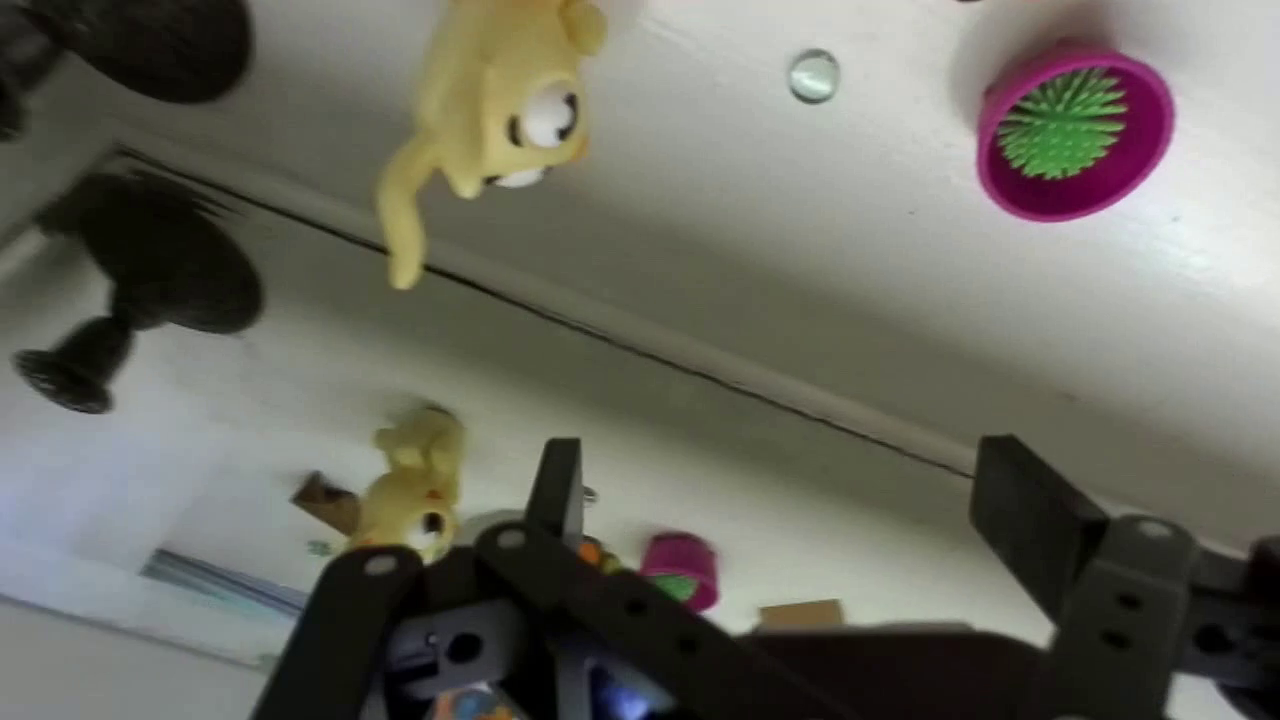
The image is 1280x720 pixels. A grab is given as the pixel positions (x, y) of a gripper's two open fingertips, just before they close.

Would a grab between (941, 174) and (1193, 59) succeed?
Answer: Yes

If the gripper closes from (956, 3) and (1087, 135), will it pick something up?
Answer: No

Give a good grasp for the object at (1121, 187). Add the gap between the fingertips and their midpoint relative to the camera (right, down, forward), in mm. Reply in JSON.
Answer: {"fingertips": [[946, 168], [1180, 41]], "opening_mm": 80, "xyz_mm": [149, -92, 266]}

